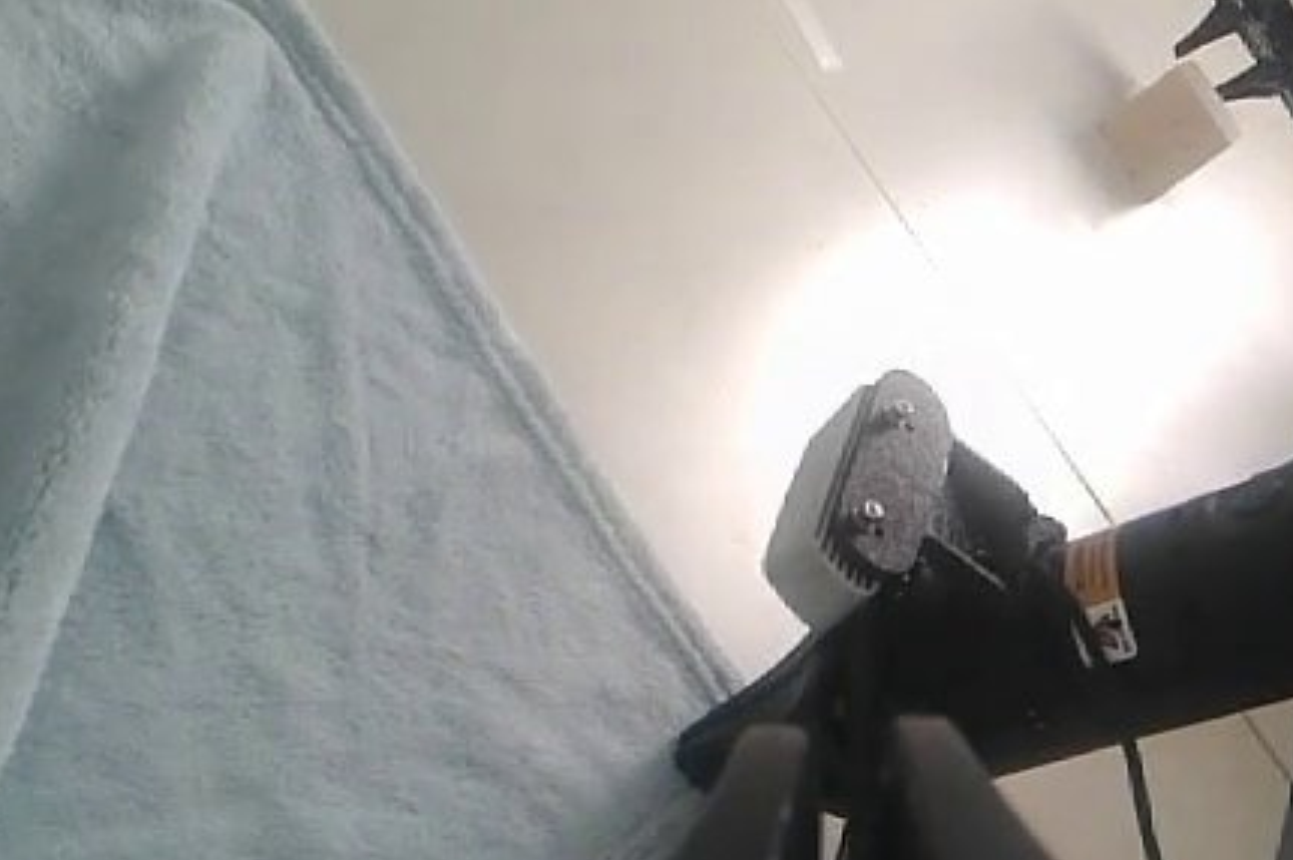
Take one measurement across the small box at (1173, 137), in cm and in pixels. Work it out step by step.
True size ≈ 8.0 cm
Edges: (1140, 90), (1198, 171)
Apparent size = sqrt((1198 - 1140)^2 + (171 - 90)^2) = 100 px
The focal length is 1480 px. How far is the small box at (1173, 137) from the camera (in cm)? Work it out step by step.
Depth = focal length * true size / apparent size = 1480 * 8.0 / 100 = 118.4 cm
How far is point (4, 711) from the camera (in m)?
0.302
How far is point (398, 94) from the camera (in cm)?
53.3
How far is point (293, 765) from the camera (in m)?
0.366
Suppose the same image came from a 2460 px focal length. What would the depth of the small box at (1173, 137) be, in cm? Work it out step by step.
Depth = focal length * true size / apparent size = 2460 * 8.0 / 100 = 196.8 cm
